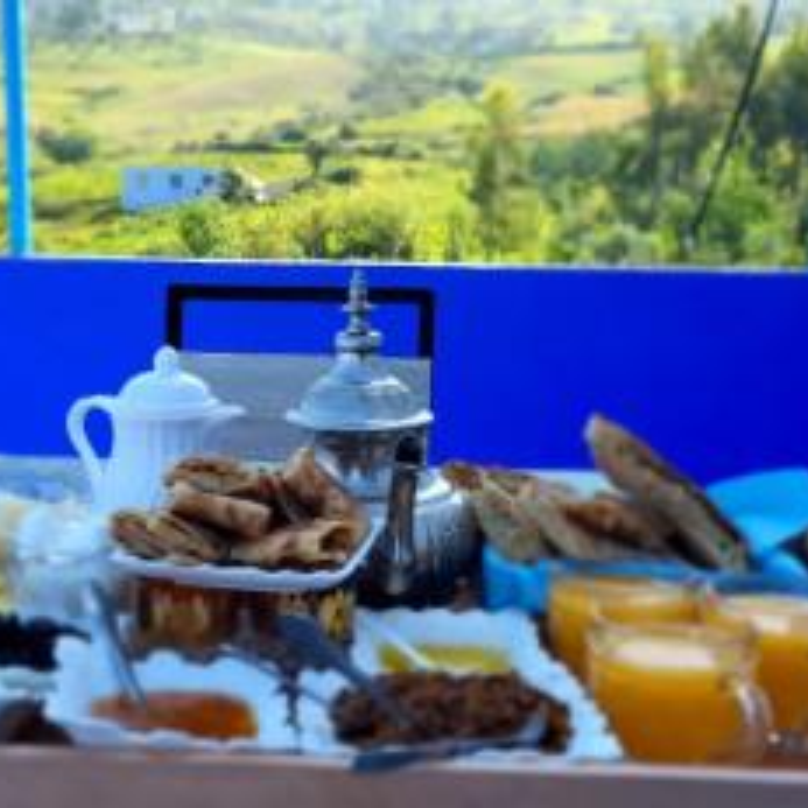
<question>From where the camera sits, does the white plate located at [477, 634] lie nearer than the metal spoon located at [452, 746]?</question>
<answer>No</answer>
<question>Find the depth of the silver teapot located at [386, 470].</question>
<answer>109.9 cm</answer>
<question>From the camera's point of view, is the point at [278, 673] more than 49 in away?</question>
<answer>No</answer>
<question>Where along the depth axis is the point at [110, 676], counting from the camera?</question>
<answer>91.3 cm</answer>
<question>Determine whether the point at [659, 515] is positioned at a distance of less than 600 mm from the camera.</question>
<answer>No</answer>
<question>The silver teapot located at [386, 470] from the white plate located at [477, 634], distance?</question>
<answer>13.4 cm</answer>
